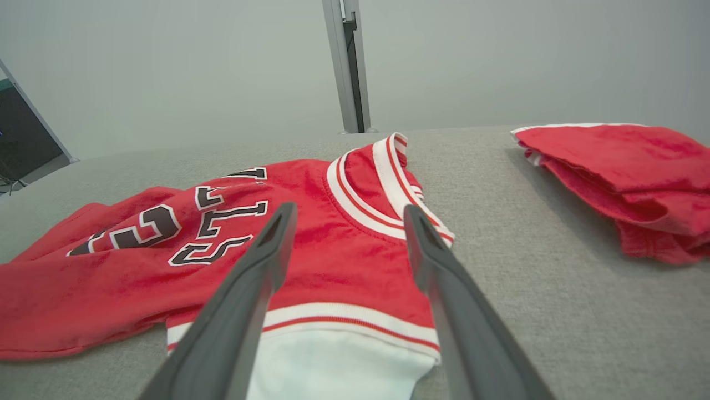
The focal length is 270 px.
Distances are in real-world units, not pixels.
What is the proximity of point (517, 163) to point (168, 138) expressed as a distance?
89.5cm

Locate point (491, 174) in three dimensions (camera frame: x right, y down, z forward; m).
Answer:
(0.133, -0.022, 0.262)

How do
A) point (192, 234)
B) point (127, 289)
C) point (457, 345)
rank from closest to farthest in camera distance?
1. point (457, 345)
2. point (127, 289)
3. point (192, 234)

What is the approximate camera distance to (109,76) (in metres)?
0.70

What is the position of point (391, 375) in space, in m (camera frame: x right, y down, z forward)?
(0.019, 0.090, 0.135)

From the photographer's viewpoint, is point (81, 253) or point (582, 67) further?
point (582, 67)

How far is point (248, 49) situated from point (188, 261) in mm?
587

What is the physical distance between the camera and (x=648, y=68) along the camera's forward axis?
0.53 meters

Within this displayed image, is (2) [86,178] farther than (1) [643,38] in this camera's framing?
No

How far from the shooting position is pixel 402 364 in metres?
0.14

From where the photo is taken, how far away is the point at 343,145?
37.6cm

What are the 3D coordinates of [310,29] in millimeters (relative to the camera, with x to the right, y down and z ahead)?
(-94, -365, 590)

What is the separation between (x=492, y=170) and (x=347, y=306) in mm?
201

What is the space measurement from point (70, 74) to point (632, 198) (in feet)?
3.74

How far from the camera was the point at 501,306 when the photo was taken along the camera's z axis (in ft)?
0.51

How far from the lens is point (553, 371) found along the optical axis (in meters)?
0.13

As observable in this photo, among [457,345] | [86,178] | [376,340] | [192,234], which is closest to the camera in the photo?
[457,345]

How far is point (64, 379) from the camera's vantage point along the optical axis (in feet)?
0.52

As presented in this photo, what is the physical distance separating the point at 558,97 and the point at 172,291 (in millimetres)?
766

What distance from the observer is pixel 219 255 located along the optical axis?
20.4cm

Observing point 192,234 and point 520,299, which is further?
point 192,234

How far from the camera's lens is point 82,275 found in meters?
0.19

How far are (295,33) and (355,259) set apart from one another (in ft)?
1.94
